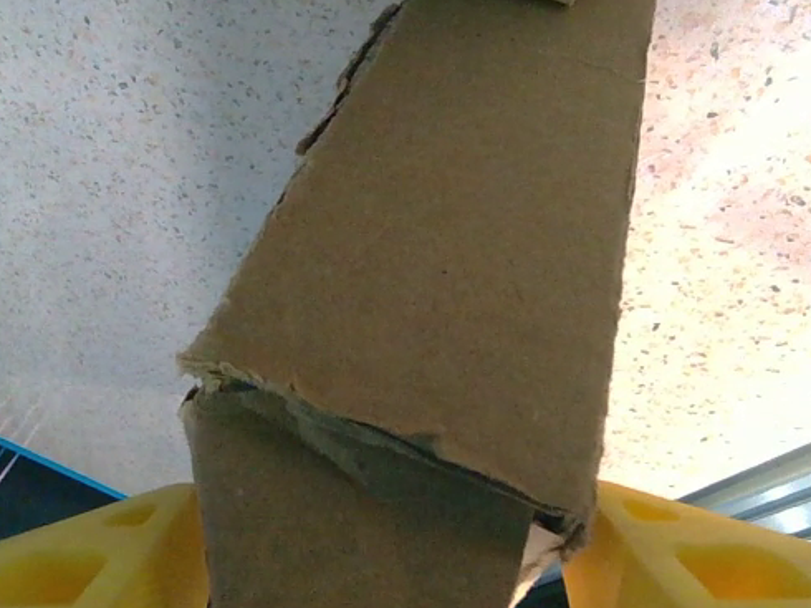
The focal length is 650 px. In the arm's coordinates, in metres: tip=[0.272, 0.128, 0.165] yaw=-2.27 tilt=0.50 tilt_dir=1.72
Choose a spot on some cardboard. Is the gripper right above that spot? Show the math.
Cardboard: at (475, 237)
Spot straight below the gripper: (558, 28)
Error right in the picture ≈ 0.002 m
Error up in the picture ≈ 0.027 m, after correcting for the viewing angle (in raw pixels, the point is below the landing spot)
Picture right, in the arm's axes = (cos(yaw), sin(yaw)) = (cos(-2.27), sin(-2.27)) = (-0.644, -0.765)
Picture up, in the arm's axes = (-sin(yaw), cos(yaw)) = (0.765, -0.644)
Move = error right · picture right + error up · picture up = 0.002 · (-0.644, -0.765) + 0.027 · (0.765, -0.644) = (0.019, -0.019) m
Target = tip + move = (0.272, 0.128) + (0.019, -0.019) = (0.291, 0.109) m
Distance to move = √(0.019² + (-0.019)²) = 0.027 m
Lined up (within 0.02 m)? 0.027 ≥ 0.02, so no
